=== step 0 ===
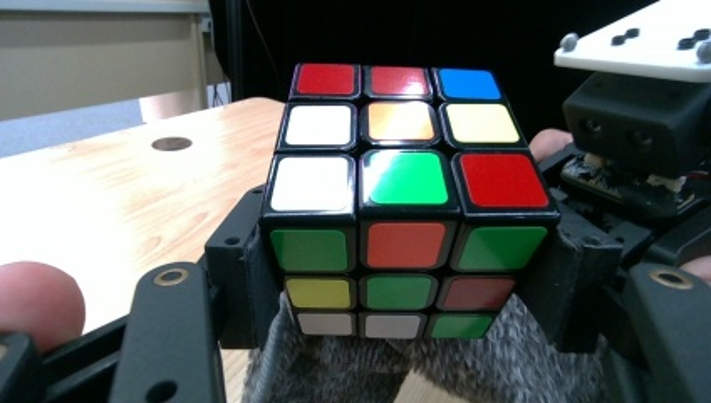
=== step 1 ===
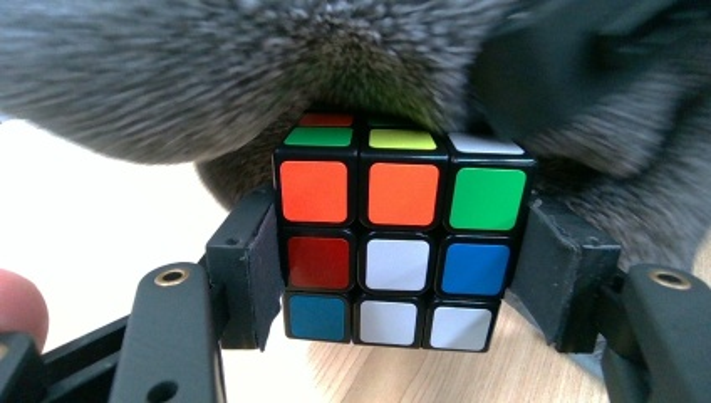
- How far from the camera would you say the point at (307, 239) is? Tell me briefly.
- Roughly 8.9 cm from the viewpoint.
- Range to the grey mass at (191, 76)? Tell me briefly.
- Maybe 8.2 cm.
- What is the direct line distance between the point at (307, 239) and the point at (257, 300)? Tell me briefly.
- roughly 2.0 cm
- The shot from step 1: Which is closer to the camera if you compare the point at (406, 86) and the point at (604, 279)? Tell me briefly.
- The point at (604, 279) is in front.
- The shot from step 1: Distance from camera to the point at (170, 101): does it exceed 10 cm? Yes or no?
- no
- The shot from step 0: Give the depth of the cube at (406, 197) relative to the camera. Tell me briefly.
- The depth is 7.6 cm.
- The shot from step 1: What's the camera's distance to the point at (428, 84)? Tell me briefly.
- Close to 8.5 cm.
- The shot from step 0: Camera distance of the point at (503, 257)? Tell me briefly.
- I'd estimate 8.2 cm.
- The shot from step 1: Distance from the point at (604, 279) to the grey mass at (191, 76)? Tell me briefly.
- roughly 9.3 cm
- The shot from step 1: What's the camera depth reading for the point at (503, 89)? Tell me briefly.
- Roughly 7.3 cm from the viewpoint.
